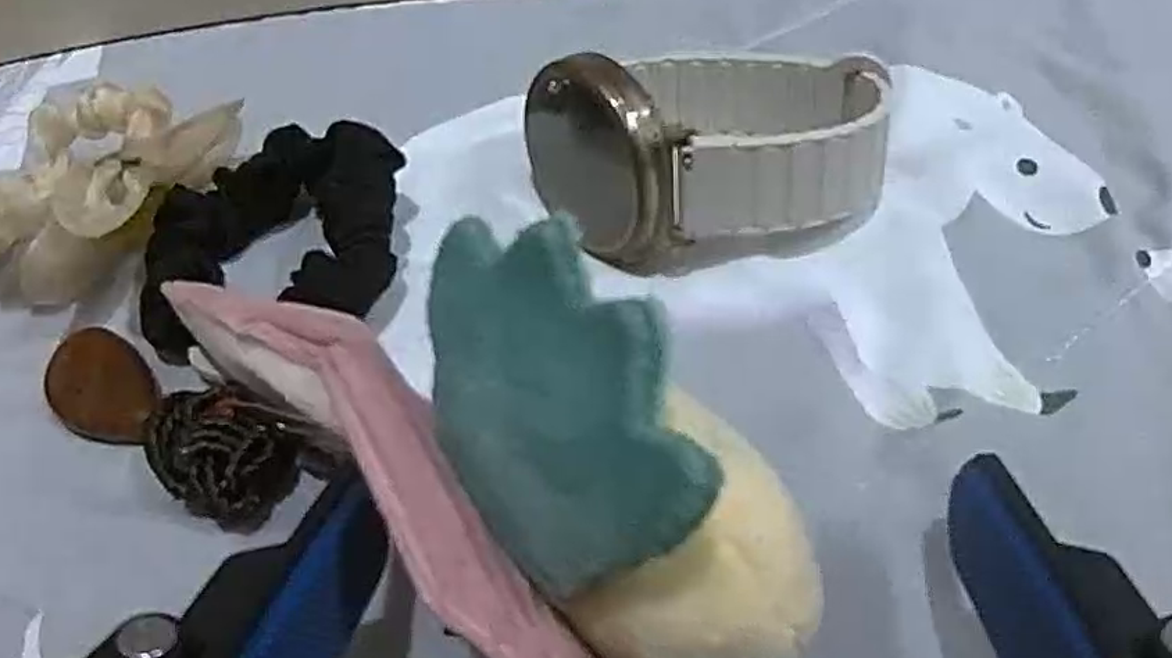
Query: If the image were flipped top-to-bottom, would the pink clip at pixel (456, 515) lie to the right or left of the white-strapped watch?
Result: Left.
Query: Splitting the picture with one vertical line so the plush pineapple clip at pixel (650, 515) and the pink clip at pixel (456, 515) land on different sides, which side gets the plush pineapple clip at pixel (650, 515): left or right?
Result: Right.
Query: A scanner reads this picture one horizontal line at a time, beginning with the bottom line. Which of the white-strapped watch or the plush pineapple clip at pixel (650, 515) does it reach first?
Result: The plush pineapple clip.
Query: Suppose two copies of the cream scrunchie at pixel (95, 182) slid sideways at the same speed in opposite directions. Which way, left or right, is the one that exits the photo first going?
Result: Left.
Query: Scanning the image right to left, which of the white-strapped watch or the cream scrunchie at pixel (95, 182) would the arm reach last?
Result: The cream scrunchie.
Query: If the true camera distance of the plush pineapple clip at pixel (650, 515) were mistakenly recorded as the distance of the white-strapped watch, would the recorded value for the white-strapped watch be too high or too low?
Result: Too low.
